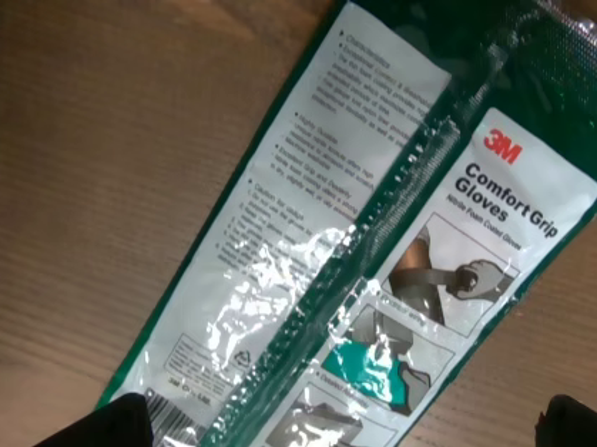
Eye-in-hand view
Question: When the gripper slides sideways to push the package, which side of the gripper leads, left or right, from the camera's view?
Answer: right

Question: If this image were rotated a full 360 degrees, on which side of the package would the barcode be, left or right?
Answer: left

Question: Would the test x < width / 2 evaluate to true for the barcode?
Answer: yes

